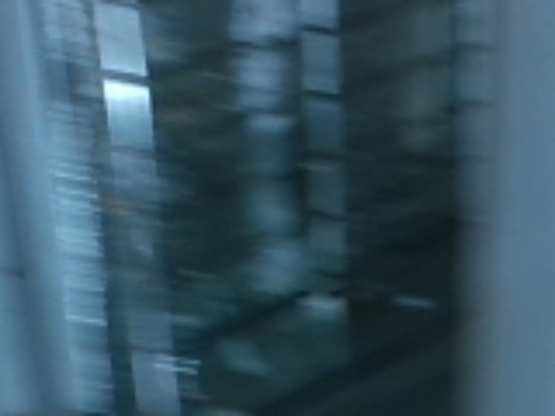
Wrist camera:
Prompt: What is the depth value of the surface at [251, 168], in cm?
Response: About 34.3 cm.

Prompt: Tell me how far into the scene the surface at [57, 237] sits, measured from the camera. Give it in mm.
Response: About 302 mm.

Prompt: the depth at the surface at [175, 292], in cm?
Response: About 33.3 cm.

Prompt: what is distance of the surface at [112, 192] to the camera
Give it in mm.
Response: About 309 mm.

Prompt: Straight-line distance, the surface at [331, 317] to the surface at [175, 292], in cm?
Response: About 5.9 cm.

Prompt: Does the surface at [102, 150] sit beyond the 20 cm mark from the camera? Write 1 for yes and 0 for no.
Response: 1

